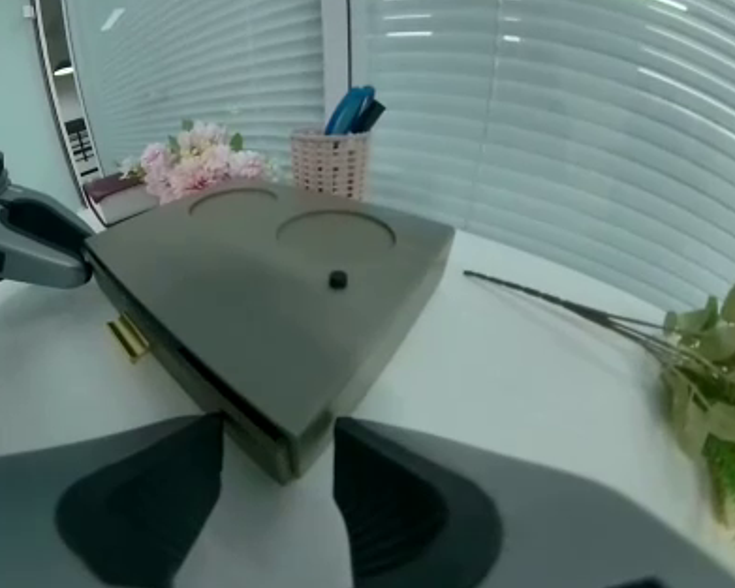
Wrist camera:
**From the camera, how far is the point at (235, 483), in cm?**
~10.9 cm

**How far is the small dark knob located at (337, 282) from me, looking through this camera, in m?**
~0.143 m

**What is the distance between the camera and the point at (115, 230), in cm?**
~15.5 cm

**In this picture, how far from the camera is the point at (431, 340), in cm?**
~19.4 cm

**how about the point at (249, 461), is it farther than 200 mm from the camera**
nope

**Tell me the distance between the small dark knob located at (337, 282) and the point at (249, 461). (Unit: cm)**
~9.9 cm

